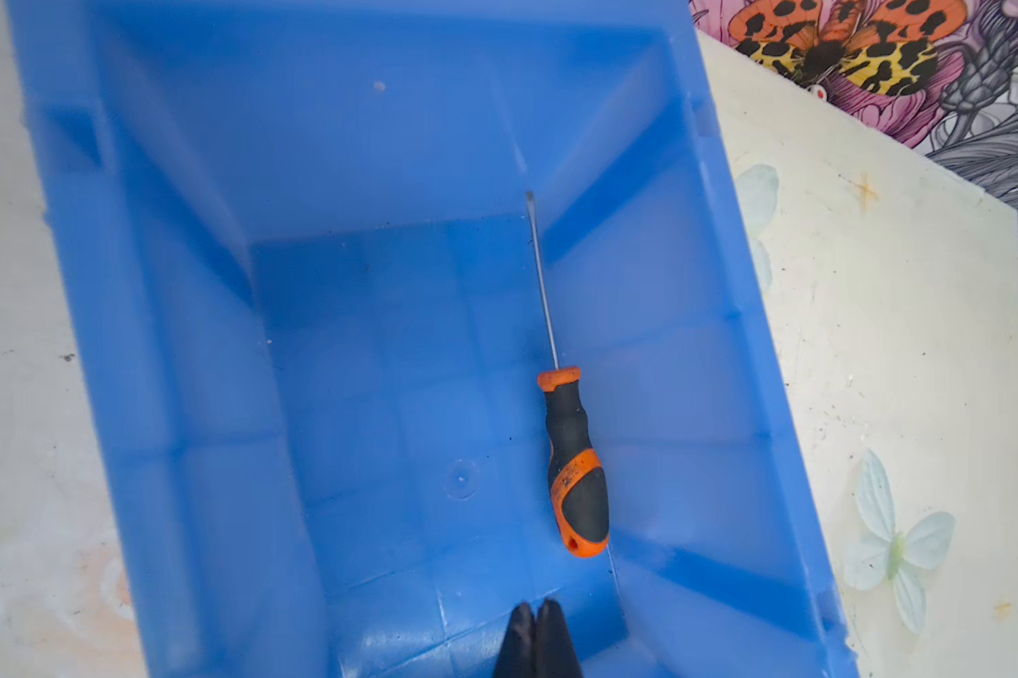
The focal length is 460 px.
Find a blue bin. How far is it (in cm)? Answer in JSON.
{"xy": [294, 142], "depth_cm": 13.3}
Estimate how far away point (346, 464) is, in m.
0.188
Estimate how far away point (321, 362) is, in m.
0.189
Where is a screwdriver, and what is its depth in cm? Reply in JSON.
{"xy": [579, 486], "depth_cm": 19.7}
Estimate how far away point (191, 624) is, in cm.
7.7
